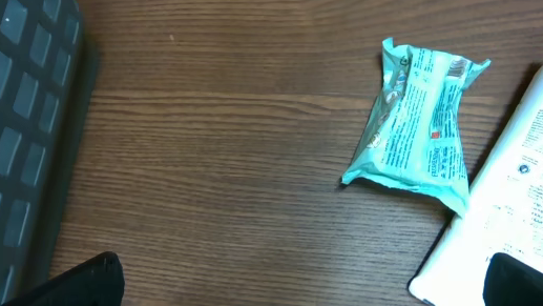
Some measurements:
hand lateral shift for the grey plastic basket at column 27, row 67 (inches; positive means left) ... 6.4
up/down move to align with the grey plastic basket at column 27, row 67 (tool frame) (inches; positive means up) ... 1.1
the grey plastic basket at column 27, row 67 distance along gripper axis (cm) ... 13.2
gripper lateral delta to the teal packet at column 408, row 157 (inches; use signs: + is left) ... -2.8
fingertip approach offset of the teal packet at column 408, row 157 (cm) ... 12.4
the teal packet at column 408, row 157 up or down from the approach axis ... down
